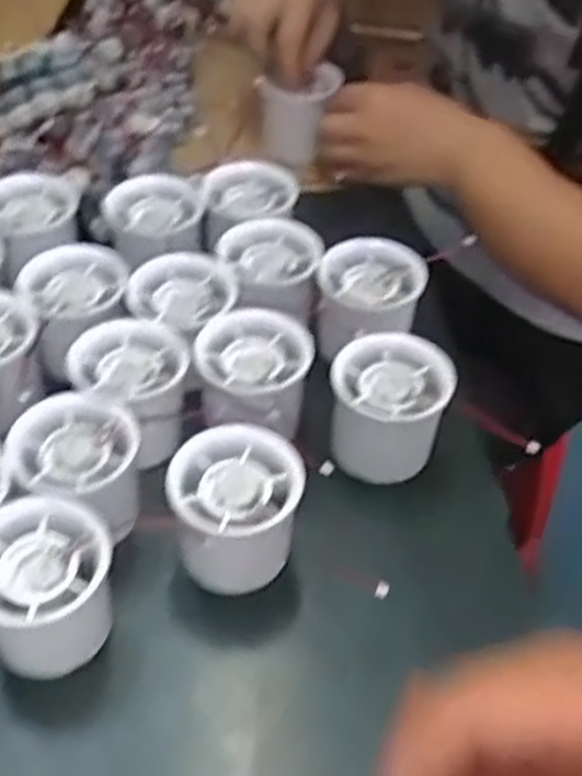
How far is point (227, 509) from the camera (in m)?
0.36
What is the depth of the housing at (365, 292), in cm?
48.5
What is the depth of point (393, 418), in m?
0.41
